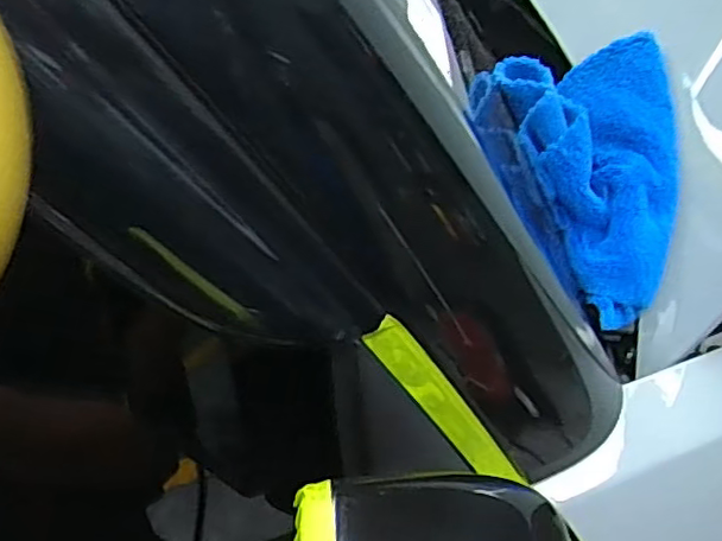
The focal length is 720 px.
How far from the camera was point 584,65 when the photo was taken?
56.0 centimetres

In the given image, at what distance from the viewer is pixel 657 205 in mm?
518

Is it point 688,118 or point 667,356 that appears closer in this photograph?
point 667,356

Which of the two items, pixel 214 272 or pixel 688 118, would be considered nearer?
pixel 214 272

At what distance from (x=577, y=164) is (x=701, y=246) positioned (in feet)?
0.386

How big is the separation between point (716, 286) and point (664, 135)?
116mm

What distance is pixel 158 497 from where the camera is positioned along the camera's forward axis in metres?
0.611

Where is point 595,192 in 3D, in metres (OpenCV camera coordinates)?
(0.174, -0.058, 0.533)

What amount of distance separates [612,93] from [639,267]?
5.30 inches

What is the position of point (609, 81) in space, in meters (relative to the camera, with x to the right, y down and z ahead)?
(0.188, -0.143, 0.543)

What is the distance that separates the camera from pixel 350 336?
0.315 metres

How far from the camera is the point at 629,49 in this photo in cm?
54.4

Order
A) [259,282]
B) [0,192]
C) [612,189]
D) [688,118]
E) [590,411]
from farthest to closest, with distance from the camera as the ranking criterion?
[688,118] > [612,189] > [590,411] > [259,282] > [0,192]

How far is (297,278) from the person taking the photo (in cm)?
29.1

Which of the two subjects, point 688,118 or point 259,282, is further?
point 688,118

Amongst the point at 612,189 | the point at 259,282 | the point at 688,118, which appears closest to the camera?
the point at 259,282

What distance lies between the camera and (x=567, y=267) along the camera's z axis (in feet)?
1.716

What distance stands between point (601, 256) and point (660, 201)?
6.1 centimetres

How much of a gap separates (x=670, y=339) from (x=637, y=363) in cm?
3.0

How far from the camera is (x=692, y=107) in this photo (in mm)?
592

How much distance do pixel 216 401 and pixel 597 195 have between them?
34.7cm

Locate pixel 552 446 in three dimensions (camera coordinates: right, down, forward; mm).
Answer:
(129, 118, 484)

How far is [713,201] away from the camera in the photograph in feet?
1.769
